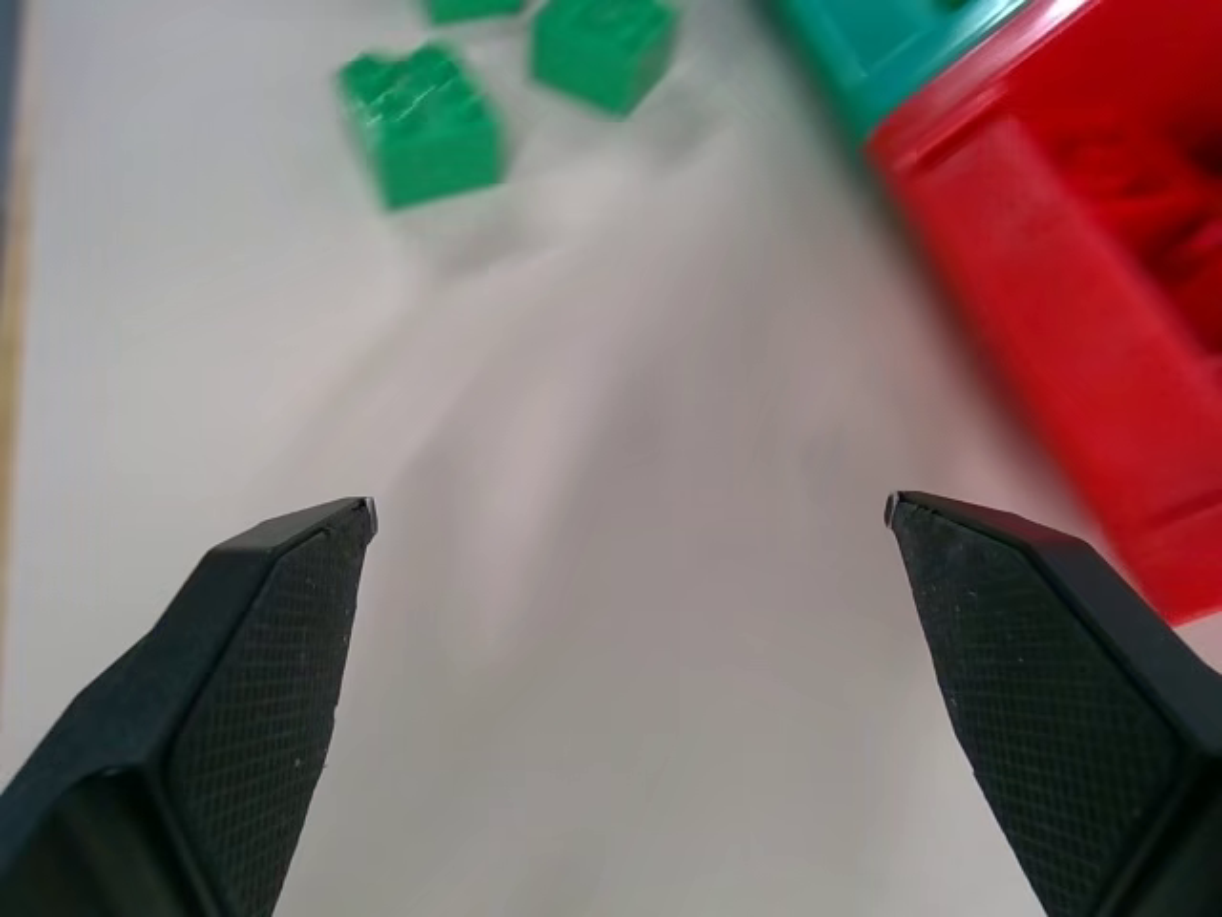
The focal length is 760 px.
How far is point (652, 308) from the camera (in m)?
0.19
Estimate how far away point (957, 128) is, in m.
0.17
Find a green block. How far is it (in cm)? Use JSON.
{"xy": [430, 134], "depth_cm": 17.8}
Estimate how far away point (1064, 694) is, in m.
0.07
